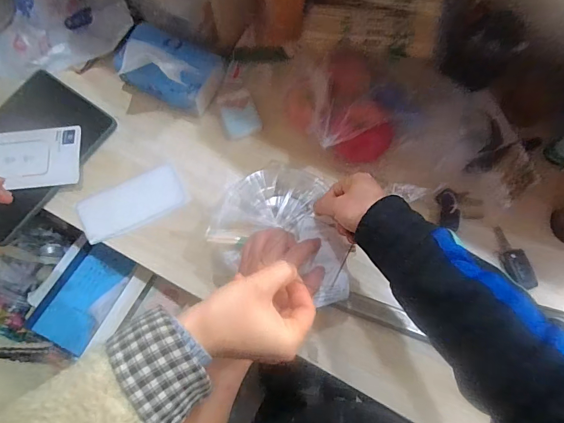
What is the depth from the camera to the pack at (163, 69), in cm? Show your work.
Edge pixels: (120, 48), (216, 91)
True span across the line of sight: about 17.0 cm
Span in pixels = sqrt((216 - 120)^2 + (91 - 48)^2) = 105 px
Focal length: about 380 px
Depth = focal length * true span / span in pixels = 380 * 17.0 / 105 = 61.5 cm
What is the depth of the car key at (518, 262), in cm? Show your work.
Edge pixels: (494, 227), (533, 289)
True span across the line of sight: about 10.8 cm
Span in pixels = sqrt((533 - 494)^2 + (289 - 227)^2) = 73 px
Depth = focal length * true span / span in pixels = 380 * 10.8 / 73 = 56.2 cm
